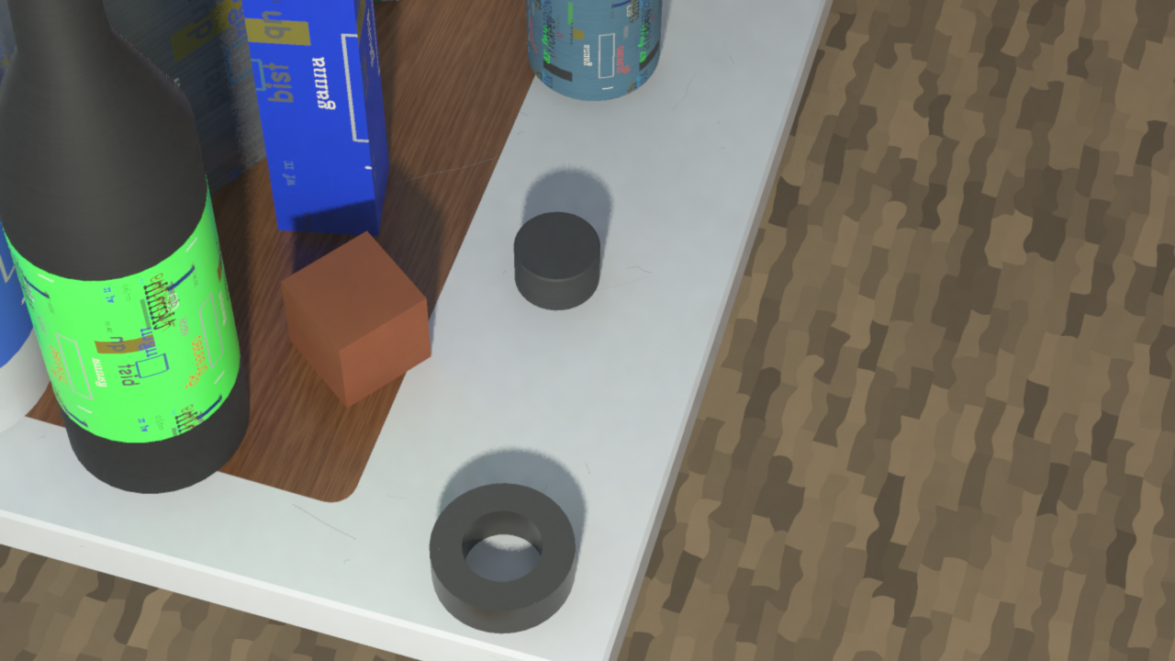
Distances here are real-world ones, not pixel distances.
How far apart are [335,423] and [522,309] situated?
0.317 feet

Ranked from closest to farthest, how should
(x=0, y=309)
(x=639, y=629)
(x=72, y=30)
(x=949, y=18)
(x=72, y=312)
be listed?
1. (x=72, y=30)
2. (x=72, y=312)
3. (x=0, y=309)
4. (x=639, y=629)
5. (x=949, y=18)

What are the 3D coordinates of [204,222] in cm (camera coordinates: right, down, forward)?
(-14.1, -4.0, 92.7)

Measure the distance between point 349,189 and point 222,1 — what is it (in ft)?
0.325

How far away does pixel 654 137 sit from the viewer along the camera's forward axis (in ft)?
3.731

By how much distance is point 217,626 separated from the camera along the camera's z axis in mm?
1827

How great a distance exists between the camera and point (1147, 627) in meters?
1.831

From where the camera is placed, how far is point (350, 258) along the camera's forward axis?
3.427ft

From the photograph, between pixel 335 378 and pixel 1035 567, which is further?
pixel 1035 567

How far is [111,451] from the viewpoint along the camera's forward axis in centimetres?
100.6

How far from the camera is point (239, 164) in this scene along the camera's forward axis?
1.116 metres

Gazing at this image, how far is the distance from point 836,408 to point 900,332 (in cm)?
8.9

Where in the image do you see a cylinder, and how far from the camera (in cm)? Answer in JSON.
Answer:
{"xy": [556, 261], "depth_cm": 107.0}

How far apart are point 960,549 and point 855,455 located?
0.109 metres

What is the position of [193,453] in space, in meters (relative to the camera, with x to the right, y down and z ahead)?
(-0.159, 0.050, 1.015)

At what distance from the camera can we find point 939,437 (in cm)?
192.2

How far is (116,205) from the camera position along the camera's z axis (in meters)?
0.876

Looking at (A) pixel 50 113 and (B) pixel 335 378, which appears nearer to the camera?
(A) pixel 50 113
